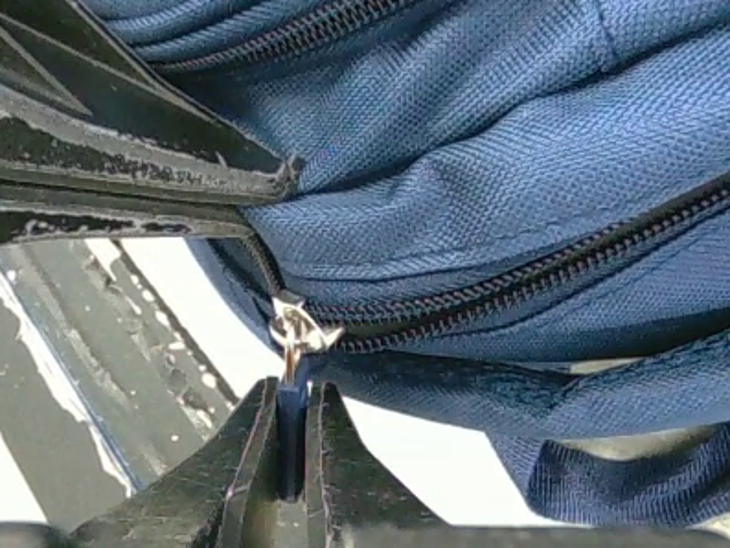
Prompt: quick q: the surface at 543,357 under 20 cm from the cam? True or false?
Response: true

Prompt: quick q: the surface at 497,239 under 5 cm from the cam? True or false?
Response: false

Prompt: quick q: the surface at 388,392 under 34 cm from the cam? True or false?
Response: true

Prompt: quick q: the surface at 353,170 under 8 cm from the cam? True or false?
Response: false

